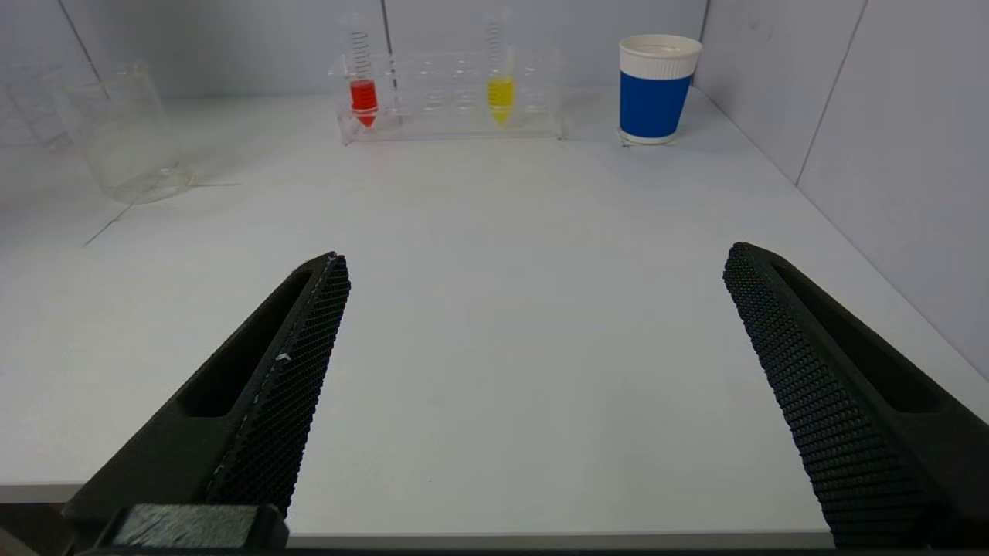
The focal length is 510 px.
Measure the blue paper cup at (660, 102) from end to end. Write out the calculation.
Actual size ~ 11.1 cm
Edge pixels: (660, 35), (660, 143)
Size in pixels = 143 - 35 = 108 px
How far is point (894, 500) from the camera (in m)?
0.070
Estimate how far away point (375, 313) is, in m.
0.329
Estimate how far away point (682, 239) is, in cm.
38.7
